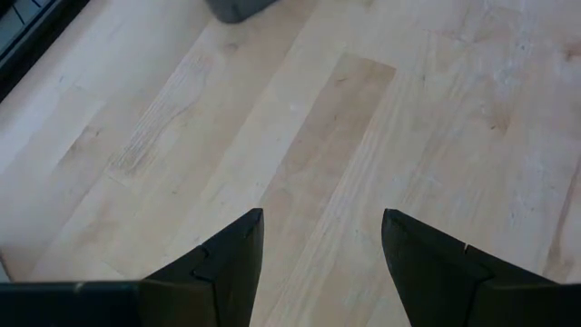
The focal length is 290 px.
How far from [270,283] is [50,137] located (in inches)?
9.85

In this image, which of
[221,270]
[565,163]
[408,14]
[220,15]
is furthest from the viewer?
[220,15]

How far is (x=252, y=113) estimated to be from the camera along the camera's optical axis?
251 millimetres

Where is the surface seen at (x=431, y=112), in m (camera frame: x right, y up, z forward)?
(0.107, 0.042, 0.227)

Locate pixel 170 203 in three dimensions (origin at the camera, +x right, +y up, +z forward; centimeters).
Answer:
(-9.8, -3.0, 23.5)

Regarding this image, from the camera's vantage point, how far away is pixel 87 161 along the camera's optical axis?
0.26m

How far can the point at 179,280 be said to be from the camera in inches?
2.31

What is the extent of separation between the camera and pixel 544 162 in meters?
0.20

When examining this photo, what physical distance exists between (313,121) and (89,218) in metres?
0.20

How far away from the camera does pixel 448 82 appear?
233 mm

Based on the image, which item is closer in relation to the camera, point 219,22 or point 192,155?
point 192,155

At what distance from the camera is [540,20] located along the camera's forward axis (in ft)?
0.78

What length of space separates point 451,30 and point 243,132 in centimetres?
19.7

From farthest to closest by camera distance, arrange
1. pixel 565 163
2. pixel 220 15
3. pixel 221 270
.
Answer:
1. pixel 220 15
2. pixel 565 163
3. pixel 221 270

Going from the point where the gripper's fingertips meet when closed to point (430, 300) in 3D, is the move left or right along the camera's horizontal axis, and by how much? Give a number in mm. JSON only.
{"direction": "right", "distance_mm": 25}

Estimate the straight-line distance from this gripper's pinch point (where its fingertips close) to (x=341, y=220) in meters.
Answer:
0.11

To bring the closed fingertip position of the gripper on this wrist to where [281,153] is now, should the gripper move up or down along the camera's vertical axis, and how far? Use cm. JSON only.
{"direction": "up", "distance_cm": 2.9}

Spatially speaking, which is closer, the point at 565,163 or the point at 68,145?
the point at 565,163

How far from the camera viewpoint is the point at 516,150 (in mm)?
208

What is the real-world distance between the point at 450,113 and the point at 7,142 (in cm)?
40.0

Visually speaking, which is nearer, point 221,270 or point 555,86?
point 221,270

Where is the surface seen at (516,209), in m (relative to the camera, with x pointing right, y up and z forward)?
(0.150, -0.029, 0.195)

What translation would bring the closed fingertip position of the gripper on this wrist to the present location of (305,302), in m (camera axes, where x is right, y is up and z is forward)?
(-0.002, -0.072, 0.086)

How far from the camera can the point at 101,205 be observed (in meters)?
0.24

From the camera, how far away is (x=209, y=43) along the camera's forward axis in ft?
0.93

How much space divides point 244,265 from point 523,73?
0.26 meters

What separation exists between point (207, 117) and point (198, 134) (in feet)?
0.06
